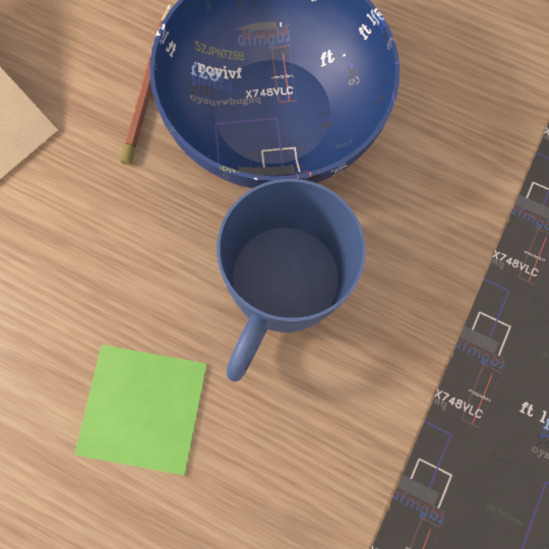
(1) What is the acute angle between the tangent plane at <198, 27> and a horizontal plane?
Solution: 63 degrees
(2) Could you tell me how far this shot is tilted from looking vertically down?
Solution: 15 degrees
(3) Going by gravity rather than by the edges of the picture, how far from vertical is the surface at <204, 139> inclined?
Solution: 50 degrees
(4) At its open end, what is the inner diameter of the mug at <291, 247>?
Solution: 8.1 cm
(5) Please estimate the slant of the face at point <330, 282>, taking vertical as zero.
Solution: 90 degrees
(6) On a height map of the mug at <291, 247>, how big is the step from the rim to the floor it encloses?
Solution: 6.8 cm
